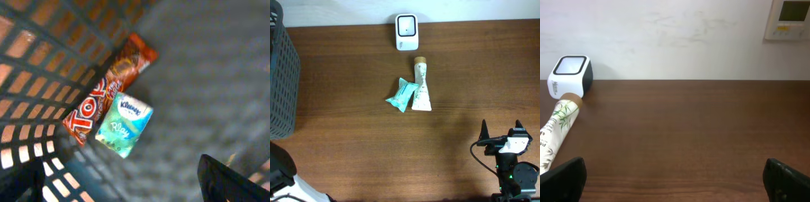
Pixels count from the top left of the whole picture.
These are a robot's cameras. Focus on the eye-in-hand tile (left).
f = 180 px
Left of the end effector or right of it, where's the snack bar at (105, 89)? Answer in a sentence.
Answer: To bring the tool in line with the snack bar at (105, 89), nudge it left.
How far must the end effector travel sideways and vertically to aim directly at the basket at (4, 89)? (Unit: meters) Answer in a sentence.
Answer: For a straight-on approach to the basket at (4, 89), shift the end effector 0.113 metres left and 0.006 metres up.
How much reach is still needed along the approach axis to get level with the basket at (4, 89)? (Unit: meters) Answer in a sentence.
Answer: The basket at (4, 89) lies ahead of the gripper tips, along the gripper axis, by 0.090 metres.
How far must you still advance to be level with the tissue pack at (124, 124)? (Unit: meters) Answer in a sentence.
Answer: To be level with the tissue pack at (124, 124), the gripper must still advance 0.129 metres.
